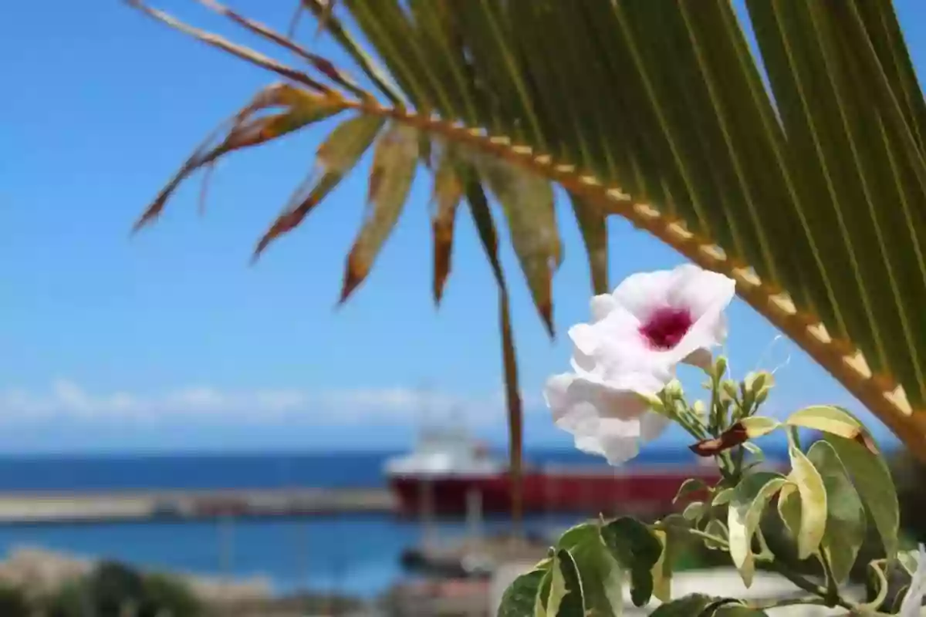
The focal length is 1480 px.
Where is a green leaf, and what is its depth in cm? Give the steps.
Location: (528, 227)
Endpoints: (505, 162), (552, 334)
Apparent span = √((552 - 505)² + (334 - 162)²) = 178 px
Physical span ≈ 16.0 cm
Depth = focal length · physical span / apparent span = 1480 · 16.0 / 178 = 133.0 cm
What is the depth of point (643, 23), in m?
1.100
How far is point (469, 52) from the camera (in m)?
1.246
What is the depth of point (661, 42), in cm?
109.6
